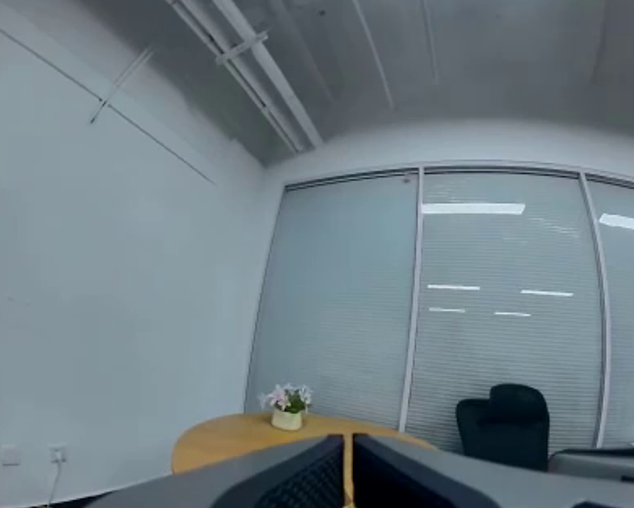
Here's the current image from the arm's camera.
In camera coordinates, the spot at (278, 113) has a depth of 181 cm.
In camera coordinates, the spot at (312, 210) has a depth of 183 cm.
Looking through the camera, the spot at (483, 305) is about 109 cm away.
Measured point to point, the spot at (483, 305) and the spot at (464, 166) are 93 cm apart.
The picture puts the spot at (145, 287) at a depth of 119 cm.
